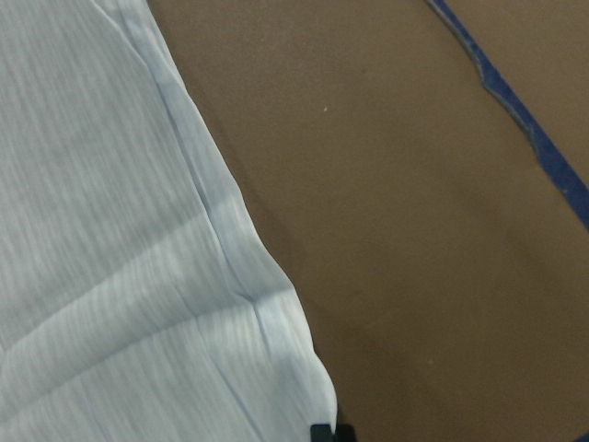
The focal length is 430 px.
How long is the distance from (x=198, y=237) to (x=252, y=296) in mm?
35

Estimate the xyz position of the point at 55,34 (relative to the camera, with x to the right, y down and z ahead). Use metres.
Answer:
(-0.119, -0.092, 0.210)

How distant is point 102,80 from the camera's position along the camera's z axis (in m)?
0.203

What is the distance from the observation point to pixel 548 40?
7.31 inches

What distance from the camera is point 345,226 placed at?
182 mm

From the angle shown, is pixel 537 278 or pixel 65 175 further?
pixel 65 175

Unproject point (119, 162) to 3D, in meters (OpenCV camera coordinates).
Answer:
(-0.081, -0.026, 0.195)

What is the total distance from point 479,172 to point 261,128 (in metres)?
0.096

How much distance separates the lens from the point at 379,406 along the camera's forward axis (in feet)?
0.554

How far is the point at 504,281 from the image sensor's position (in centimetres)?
17.1

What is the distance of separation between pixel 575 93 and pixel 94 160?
0.705ft

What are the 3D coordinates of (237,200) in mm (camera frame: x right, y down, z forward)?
(-25, -8, 185)

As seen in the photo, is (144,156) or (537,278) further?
(144,156)

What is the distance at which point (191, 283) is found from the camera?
7.11 inches

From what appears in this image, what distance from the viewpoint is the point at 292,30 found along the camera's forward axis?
19.9 cm

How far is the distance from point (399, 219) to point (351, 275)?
31 mm

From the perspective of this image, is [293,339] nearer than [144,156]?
Yes

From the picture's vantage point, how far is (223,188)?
0.612 feet

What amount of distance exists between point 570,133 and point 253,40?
0.145m

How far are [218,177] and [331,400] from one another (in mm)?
103

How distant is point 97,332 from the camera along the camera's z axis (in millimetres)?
183
